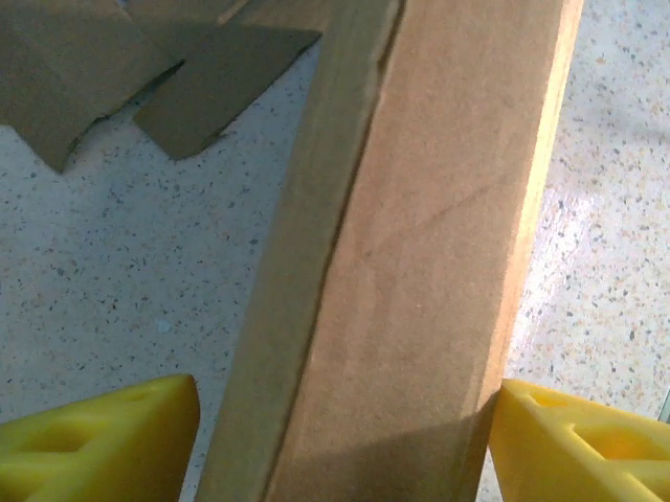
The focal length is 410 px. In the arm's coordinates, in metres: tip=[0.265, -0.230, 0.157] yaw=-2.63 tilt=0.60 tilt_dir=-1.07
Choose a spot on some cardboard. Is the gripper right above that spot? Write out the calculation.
Cardboard: pixel (247, 51)
Spot straight below the gripper: (340, 400)
Gap right in the image ~ -0.057 m
Gap up in the image ~ 0.174 m
Image right, in the arm's axes = (cos(yaw), sin(yaw)) = (cos(-2.63), sin(-2.63)) = (-0.872, -0.490)
Image up, in the arm's axes = (-sin(yaw), cos(yaw)) = (0.490, -0.872)
Move = gap right * image right + gap up * image up = -0.057 * (-0.872, -0.490) + 0.174 * (0.490, -0.872) = (0.135, -0.124) m
Target = tip + move = (0.265, -0.230) + (0.135, -0.124) = (0.400, -0.354) m
Distance to move = sqrt(0.135**2 + (-0.124)**2) = 0.183 m
Lined up (within 0.02 m)? 0.183 >= 0.02, so no
